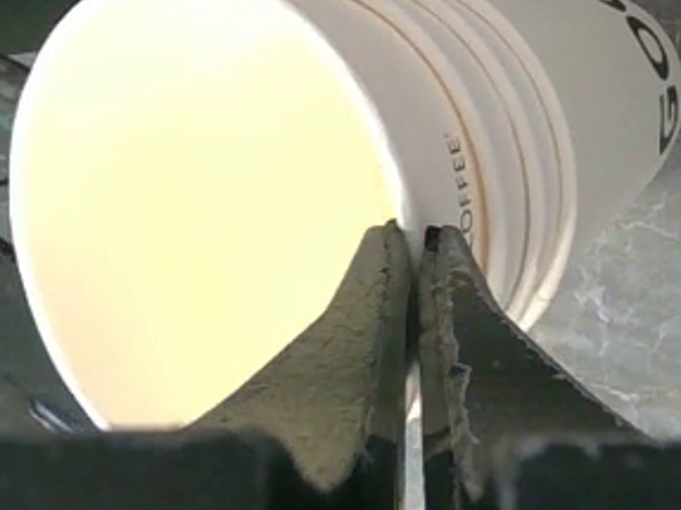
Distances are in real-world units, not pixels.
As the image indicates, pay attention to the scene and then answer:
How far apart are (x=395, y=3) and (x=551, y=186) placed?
0.04m

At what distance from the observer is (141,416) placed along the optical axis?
0.19 m

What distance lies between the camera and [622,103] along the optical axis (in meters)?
0.24

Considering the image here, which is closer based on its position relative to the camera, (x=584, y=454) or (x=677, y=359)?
(x=584, y=454)

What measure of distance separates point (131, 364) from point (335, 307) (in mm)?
88

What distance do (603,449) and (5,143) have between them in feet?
0.60

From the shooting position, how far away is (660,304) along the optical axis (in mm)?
307

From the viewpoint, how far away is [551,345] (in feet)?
1.10

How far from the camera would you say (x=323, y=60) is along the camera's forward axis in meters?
0.14

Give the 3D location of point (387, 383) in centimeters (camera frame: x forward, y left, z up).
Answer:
(9.4, -0.5, -1.1)

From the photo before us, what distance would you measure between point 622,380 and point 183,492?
30.4 centimetres

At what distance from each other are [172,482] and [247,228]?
0.17 metres

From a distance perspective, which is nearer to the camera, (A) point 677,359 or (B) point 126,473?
(B) point 126,473

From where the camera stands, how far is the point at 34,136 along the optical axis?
18.0 centimetres

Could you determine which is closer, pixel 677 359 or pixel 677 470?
pixel 677 470

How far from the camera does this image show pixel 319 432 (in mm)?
79

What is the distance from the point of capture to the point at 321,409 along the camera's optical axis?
85 mm

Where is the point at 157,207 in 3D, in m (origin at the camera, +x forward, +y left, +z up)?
(0.199, 0.034, 0.009)

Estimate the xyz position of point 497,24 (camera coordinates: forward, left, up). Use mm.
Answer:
(195, -31, 45)

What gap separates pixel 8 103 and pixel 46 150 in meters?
0.02

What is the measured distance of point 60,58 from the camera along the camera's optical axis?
0.552 ft
